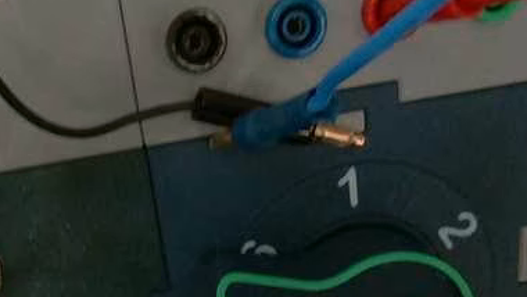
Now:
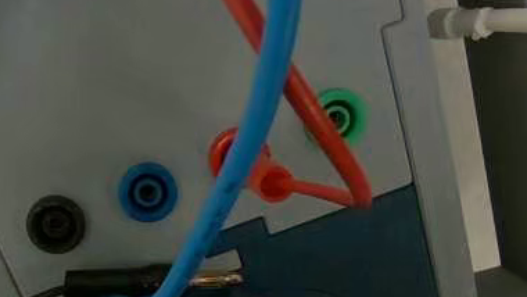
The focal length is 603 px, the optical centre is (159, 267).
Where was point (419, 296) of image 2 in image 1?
[523, 201]
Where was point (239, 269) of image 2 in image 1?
[362, 132]
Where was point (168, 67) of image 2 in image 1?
out of view
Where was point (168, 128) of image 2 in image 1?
out of view
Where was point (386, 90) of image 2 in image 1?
out of view
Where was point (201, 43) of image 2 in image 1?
out of view
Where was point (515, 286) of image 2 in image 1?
out of view
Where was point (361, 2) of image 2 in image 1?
out of view
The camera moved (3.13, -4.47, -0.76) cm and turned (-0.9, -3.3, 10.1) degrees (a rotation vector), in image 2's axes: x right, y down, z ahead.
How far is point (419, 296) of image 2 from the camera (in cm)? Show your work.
In image 1: (523, 201)
Lens distortion: small
Corrected for the turn = (523, 201) rotated by (0.9, 3.3, -10.1) degrees = (554, 120)
Parallax in y = 120 - 296 = -176 px
Pixels from centre = 120 - 267 = -147 px
Depth = (focal length × move down - pixels from centre × move ahead) / parallax = (603 × (-4.47) - (-147) × (-0.76)) / (-176) = (-2695.41 - 111.72) / (-176) = -2807.13 / (-176) = 15.9 cm
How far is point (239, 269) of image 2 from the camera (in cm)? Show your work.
In image 1: (362, 132)
Lens distortion: small
Corrected for the turn = (362, 132) rotated by (0.9, 3.3, -10.1) degrees = (374, 82)
Parallax in y = 82 - 269 = -187 px
Pixels from centre = 82 - 267 = -185 px
Depth = (focal length × move down - pixels from centre × move ahead) / parallax = (603 × (-4.47) - (-185) × (-0.76)) / (-187) = (-2695.41 - 140.6) / (-187) = -2836.01 / (-187) = 15.2 cm
